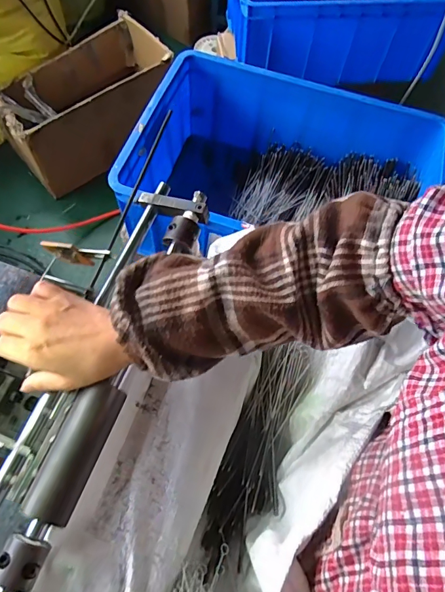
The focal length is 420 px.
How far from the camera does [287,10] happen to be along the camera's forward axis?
0.986 m

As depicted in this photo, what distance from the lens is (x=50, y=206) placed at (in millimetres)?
1349

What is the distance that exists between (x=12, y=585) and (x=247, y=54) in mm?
1195

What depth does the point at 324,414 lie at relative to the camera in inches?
20.06

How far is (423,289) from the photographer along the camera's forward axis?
29.8cm

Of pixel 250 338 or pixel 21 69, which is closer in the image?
pixel 250 338

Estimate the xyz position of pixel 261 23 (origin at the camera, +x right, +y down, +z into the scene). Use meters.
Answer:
(0.097, -0.682, 1.009)

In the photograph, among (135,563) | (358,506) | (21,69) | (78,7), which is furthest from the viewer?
(78,7)

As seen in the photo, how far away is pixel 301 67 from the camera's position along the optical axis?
1.148 meters

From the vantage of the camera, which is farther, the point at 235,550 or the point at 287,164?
the point at 287,164

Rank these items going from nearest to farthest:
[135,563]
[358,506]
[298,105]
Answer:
[358,506] < [135,563] < [298,105]

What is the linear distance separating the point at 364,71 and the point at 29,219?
1.104 metres

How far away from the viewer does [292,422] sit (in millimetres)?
544

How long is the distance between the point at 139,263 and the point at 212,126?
2.396 ft

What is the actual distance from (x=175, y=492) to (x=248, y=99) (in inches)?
32.66

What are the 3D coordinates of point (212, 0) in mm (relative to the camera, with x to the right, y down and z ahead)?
(-40, -1130, 1532)

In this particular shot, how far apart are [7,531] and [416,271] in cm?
48.8

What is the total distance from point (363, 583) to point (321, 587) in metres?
0.046

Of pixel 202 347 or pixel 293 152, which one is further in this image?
pixel 293 152

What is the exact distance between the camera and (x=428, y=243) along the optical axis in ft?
0.937

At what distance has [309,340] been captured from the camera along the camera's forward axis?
0.383 metres

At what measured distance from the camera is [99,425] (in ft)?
1.316

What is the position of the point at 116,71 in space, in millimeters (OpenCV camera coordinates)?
(-368, -786, 1410)
